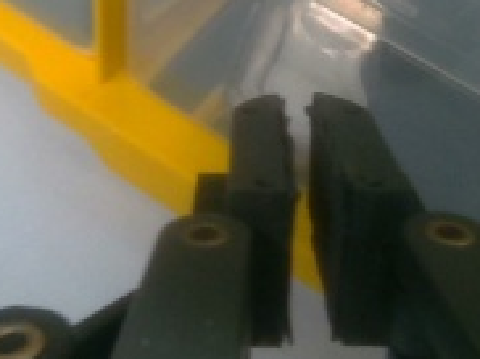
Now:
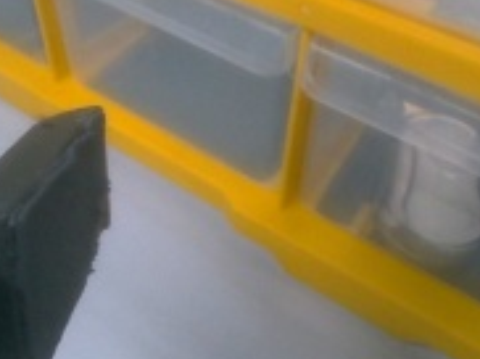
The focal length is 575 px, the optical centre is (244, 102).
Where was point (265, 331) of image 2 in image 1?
[66, 242]
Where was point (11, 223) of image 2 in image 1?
on the gripper
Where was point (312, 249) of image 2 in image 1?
[135, 137]
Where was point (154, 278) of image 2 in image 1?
out of view
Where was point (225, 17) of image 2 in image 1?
out of view
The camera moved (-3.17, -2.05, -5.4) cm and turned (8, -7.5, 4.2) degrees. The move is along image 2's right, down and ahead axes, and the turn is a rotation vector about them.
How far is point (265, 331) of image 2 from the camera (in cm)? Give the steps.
Same point in image 1: (66, 242)
Lens distortion: small
With the camera's turn undone = (66, 242) rotated by (-8, 7.5, -4.2) degrees = (153, 335)
Parallax in x = 153 - 265 = -112 px
Pixels from centre = 153 - 244 = -91 px
Depth = (focal length * move right - pixels from centre * move ahead) / parallax = (575 * (-3.17) - (-91) * (-5.4)) / (-112) = (-1822.75 - 491.4) / (-112) = -2314.15 / (-112) = 20.7 cm
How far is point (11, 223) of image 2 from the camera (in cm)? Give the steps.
Same point in image 1: it moves with the camera, so can't triangulate
Depth by eye ~ 6.7 cm
